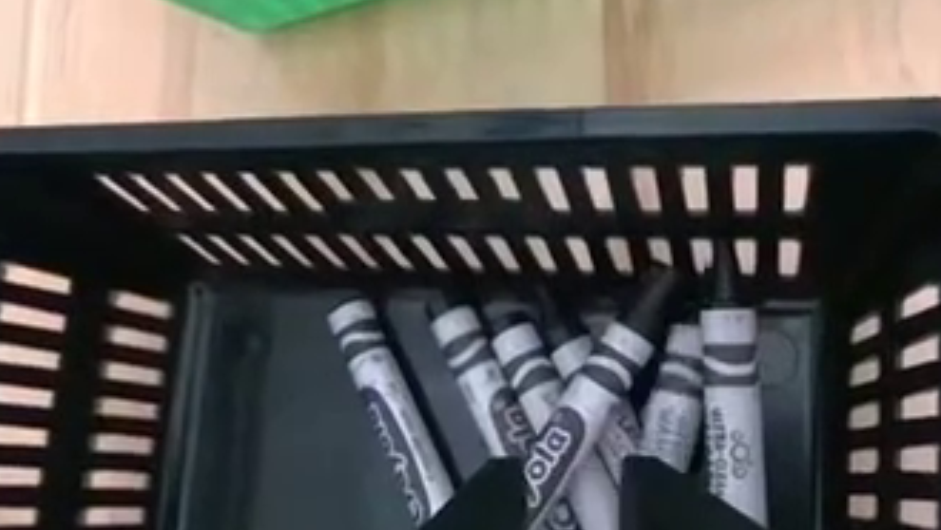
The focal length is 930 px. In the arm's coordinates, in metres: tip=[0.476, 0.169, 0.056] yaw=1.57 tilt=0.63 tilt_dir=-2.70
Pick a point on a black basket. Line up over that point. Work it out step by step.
Black basket: at (15, 497)
Going straight down, the gripper lands at: (653, 498)
Offset right in the picture: about -0.102 m
Offset up in the picture: about -0.001 m
Picture right, in the arm's axes = (cos(yaw), sin(yaw)) = (cos(1.57), sin(1.57)) = (0.001, 1.000)
Picture up, in the arm's axes = (-sin(yaw), cos(yaw)) = (-1.000, 0.001)
Move = offset right * picture right + offset up * picture up = -0.102 * (0.001, 1.000) + (-0.001) * (-1.000, 0.001) = (0.001, -0.102) m
Goal = tip + move = (0.476, 0.169) + (0.001, -0.102) = (0.477, 0.067) m
Distance to move = sqrt(0.001^2 + (-0.102)^2) = 0.102 m
Lined up to begin with (within 0.02 m)? 0.102 >= 0.02, so no
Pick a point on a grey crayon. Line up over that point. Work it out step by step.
Grey crayon: at (563, 528)
Going straight down, the gripper lands at: (653, 498)
Offset right in the picture: about -0.013 m
Offset up in the picture: about -0.005 m
Picture right, in the arm's axes = (cos(yaw), sin(yaw)) = (cos(1.57), sin(1.57)) = (0.001, 1.000)
Picture up, in the arm's axes = (-sin(yaw), cos(yaw)) = (-1.000, 0.001)
Move = offset right * picture right + offset up * picture up = -0.013 * (0.001, 1.000) + (-0.005) * (-1.000, 0.001) = (0.005, -0.013) m
Goal = tip + move = (0.476, 0.169) + (0.005, -0.013) = (0.481, 0.156) m
Distance to move = sqrt(0.005^2 + (-0.013)^2) = 0.014 m
Lined up to begin with (within 0.02 m)? 0.014 < 0.02, so yes
